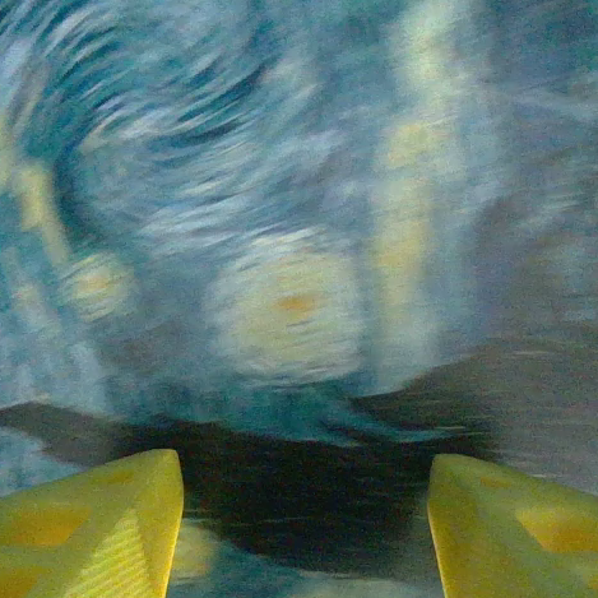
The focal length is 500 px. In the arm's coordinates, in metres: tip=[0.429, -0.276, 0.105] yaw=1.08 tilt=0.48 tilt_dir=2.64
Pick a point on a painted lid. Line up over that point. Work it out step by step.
Painted lid: at (297, 246)
Where the gripper would land: (303, 470)
Gap right in the picture ≈ -0.001 m
Gap up in the picture ≈ 0.044 m
Picture right, in the arm's axes = (cos(yaw), sin(yaw)) = (cos(1.08), sin(1.08)) = (0.471, 0.882)
Picture up, in the arm's axes = (-sin(yaw), cos(yaw)) = (-0.882, 0.471)
Move = gap right × picture right + gap up × picture up = -0.001 × (0.471, 0.882) + 0.044 × (-0.882, 0.471) = (-0.039, 0.020) m
New position = tip + move = (0.429, -0.276) + (-0.039, 0.020) = (0.390, -0.256) m
Length of the move = √((-0.039)² + 0.020²) = 0.044 m
Lined up before the move (within 0.02 m)? 0.044 ≥ 0.02, so no
